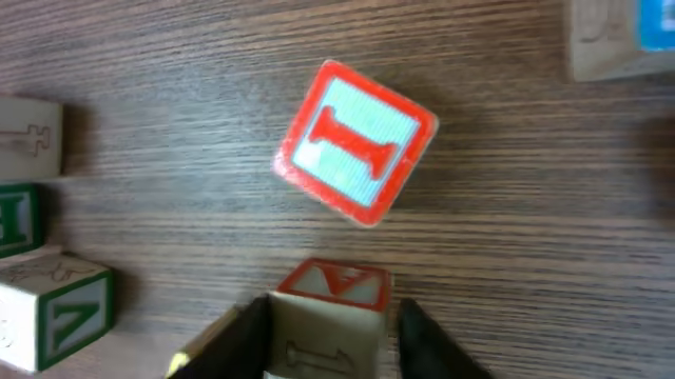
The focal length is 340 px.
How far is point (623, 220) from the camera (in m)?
0.094
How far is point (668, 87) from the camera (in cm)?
8.7
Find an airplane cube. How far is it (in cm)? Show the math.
Location: (331, 296)
Opposite edges: (272, 317), (386, 323)
Apparent size = √((386 - 272)² + (323 - 317)²) = 114 px
Real size ≈ 2.8 cm
Distance from the camera = focal length · real size / apparent size = 340 · 2.8 / 114 = 8.4 cm
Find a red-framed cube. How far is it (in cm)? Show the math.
Location: (362, 132)
Opposite edges: (320, 200), (385, 88)
Apparent size = √((385 - 320)² + (200 - 88)²) = 129 px
Real size ≈ 3.0 cm
Distance from the camera = focal length · real size / apparent size = 340 · 3.0 / 129 = 7.9 cm
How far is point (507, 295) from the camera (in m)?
0.103
